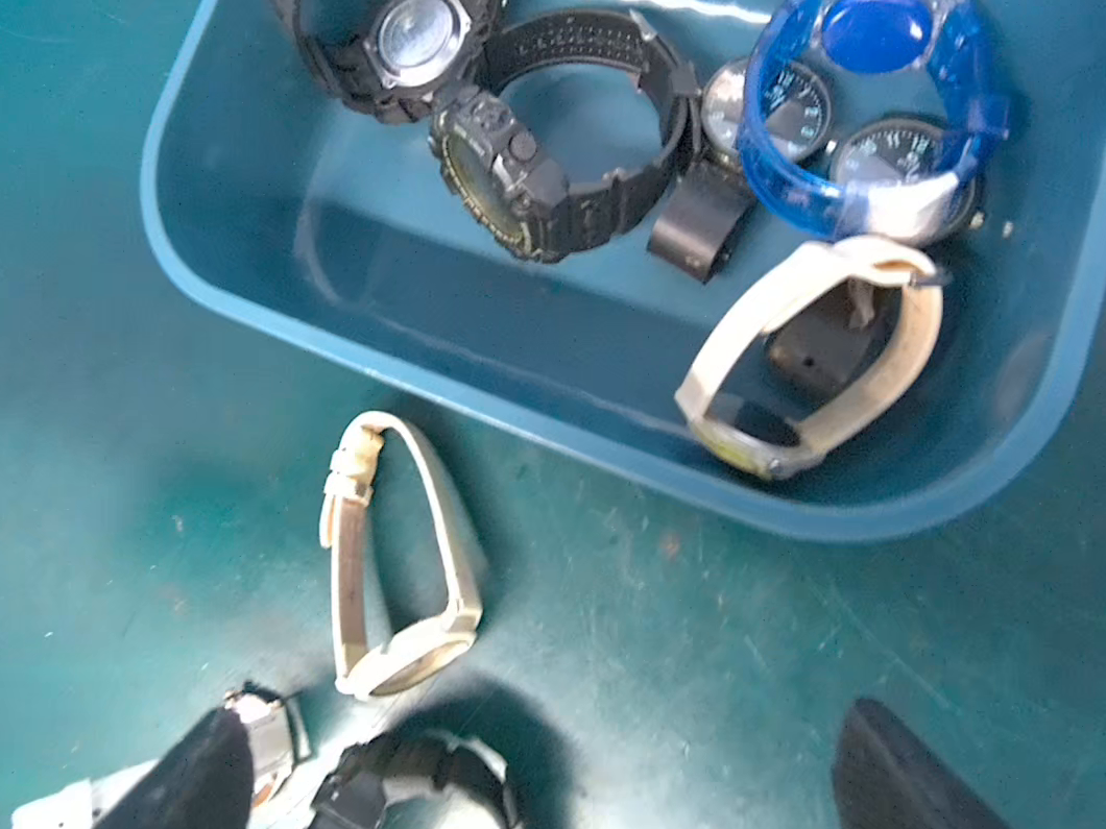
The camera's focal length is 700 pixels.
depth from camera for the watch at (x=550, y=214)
About 7.7 inches.

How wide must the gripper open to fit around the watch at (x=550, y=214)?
About 3.2 inches.

